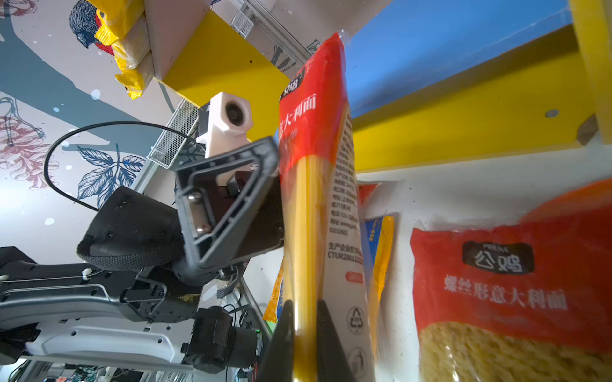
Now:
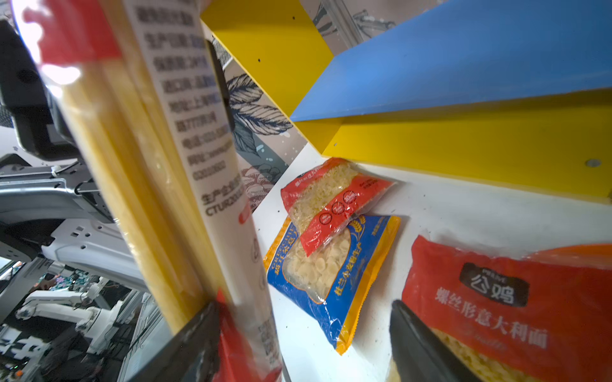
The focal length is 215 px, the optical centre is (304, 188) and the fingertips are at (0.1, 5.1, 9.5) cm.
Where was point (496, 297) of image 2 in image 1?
[504, 269]
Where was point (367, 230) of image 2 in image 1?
[364, 238]
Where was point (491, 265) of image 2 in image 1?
[490, 237]
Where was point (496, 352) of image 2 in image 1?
[520, 328]
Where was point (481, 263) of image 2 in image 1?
[480, 238]
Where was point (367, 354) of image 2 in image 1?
[395, 371]
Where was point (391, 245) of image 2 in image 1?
[390, 246]
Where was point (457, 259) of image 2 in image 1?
[455, 241]
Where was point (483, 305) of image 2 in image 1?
[494, 281]
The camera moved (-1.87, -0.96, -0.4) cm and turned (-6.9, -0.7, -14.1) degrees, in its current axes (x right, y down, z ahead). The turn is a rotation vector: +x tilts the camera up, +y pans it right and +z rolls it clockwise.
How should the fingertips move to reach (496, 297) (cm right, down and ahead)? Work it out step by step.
In image 1: (504, 269)
Lens distortion: small, but non-square pixels can throw off triangulation
Depth by eye ≈ 19.2 cm
Right of the camera ≈ 17.2 cm
Down from the camera ≈ 9.1 cm
From the fingertips = (right, down, depth) - fingertips = (17.2, 9.1, 19.2) - (0.1, 5.1, 9.5) = (17.1, 4.0, 9.7) cm
If I closed now, would that point be between the fingertips? no
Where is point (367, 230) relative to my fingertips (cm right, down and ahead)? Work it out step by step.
In image 1: (364, 238)
Lens distortion: small
With the camera's turn undone = (364, 238) rotated by (6.9, 0.7, 14.1) degrees = (355, 225)
Shift in x = 355 - 367 = -12 px
Pixels from centre = 355 - 304 = 51 px
Depth = (focal length · move right - pixels from centre · move ahead) / shift = (215 · (-1.87) - 51 · (-0.4)) / (-12) = (-402.05 - (-20.4)) / (-12) = -381.65 / (-12) = 31.8 cm
Right of the camera ≈ 9.4 cm
Down from the camera ≈ 5.8 cm
From the fingertips = (right, down, depth) - fingertips = (9.4, 5.8, 31.8) - (0.1, 5.1, 9.5) = (9.3, 0.7, 22.3) cm
If I closed now, would that point be between the fingertips? no
